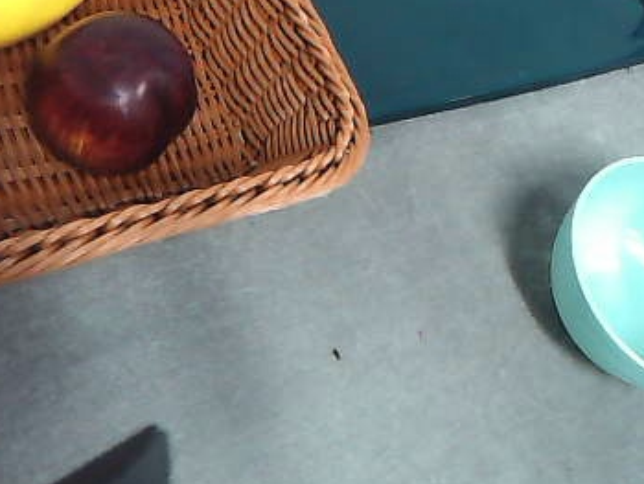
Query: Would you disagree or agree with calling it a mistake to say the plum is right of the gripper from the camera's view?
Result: agree
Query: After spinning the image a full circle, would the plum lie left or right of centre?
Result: left
